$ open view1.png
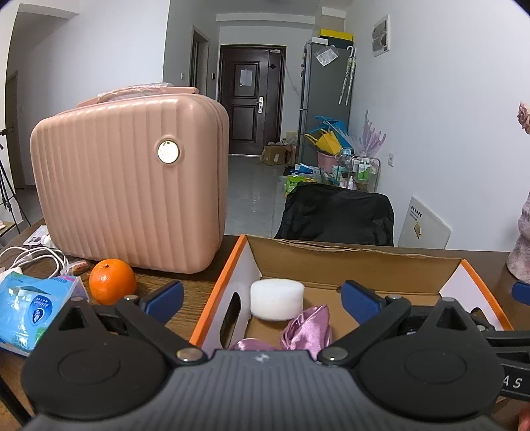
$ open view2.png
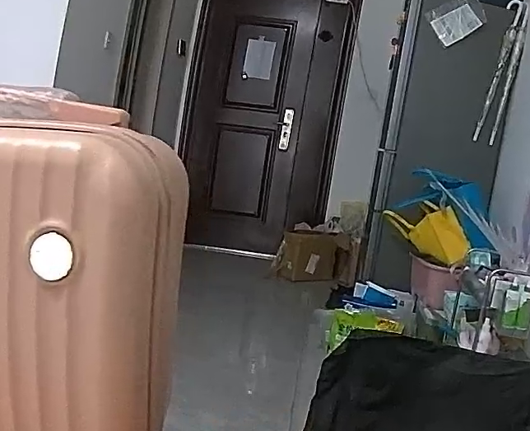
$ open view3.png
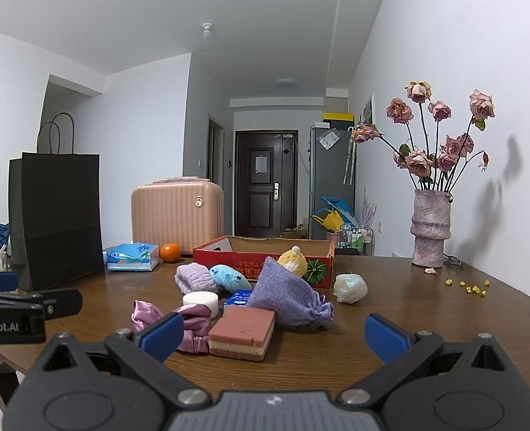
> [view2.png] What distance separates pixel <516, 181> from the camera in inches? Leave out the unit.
97.1
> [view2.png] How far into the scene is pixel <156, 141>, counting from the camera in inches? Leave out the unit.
15.5
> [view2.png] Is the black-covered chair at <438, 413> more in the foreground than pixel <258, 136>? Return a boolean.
true
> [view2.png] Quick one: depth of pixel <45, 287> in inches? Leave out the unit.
12.1
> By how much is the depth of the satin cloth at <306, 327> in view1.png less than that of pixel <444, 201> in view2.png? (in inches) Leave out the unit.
92.6
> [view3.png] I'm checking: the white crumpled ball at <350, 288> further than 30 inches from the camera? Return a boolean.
false
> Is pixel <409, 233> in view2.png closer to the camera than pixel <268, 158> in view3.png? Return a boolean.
true
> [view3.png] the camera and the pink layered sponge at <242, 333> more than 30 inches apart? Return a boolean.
false
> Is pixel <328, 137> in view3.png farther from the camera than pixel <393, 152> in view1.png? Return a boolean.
true
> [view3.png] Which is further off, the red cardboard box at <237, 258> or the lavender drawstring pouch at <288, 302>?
red cardboard box
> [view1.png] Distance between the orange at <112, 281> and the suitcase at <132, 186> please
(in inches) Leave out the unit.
4.5
